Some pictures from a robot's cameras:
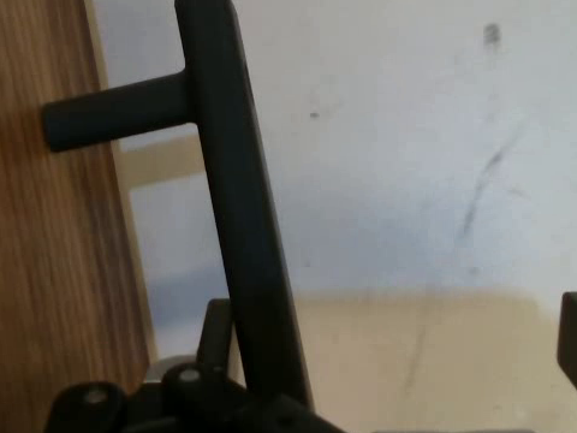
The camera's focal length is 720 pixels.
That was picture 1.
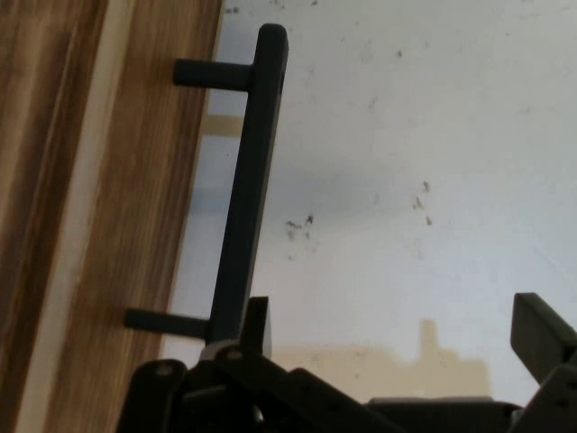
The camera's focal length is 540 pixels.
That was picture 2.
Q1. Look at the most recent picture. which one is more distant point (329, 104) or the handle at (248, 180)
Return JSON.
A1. {"result": "point (329, 104)"}

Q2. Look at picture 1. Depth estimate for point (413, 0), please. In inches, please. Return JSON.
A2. {"result_in": 9.7}

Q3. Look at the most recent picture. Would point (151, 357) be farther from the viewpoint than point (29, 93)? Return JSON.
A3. {"result": true}

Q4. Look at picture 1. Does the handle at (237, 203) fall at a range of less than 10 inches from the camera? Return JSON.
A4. {"result": true}

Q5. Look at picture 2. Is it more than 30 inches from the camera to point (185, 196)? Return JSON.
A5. {"result": false}

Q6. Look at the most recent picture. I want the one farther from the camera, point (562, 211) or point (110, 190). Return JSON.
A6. {"result": "point (562, 211)"}

